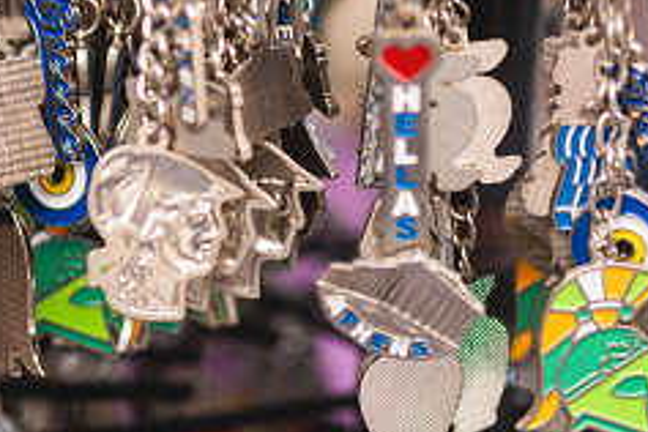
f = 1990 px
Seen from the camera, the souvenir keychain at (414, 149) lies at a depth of 12.5 inches.
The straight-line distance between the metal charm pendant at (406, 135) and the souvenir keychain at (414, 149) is 0.1 inches.
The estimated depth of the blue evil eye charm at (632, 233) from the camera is 13.5 inches.
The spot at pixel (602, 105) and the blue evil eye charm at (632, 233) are 0.9 inches apart.
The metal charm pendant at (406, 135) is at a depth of 12.5 inches.
